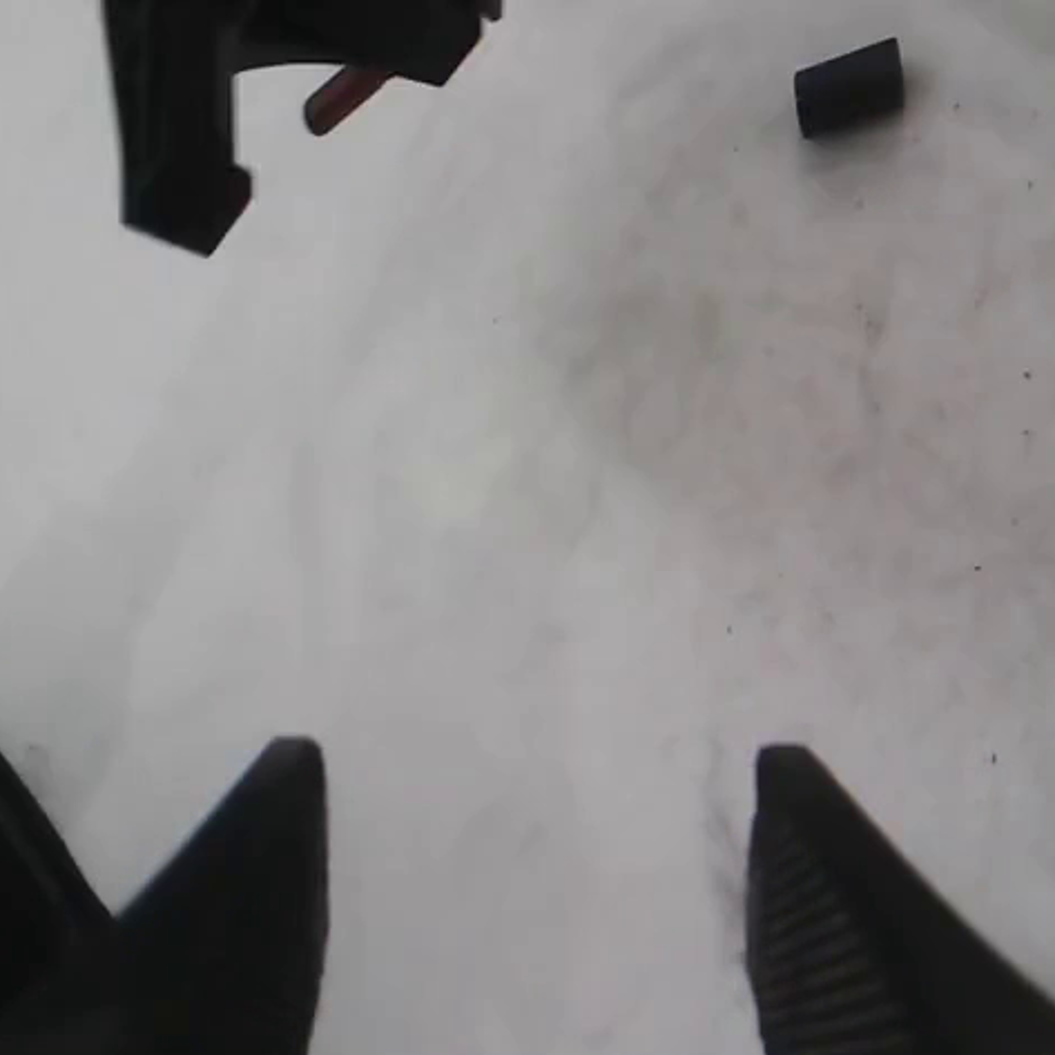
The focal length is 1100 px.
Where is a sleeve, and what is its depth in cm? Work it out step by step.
Location: (850, 85)
Edge pixels: (839, 57), (863, 129)
Size in the image = sqrt((863 - 839)**2 + (129 - 57)**2) = 76 px
True size ~ 2.2 cm
Distance = focal length * true size / size in the image = 1100 * 2.2 / 76 = 31.8 cm
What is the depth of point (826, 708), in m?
0.305
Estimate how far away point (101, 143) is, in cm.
49.3
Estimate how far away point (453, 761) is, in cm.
35.4
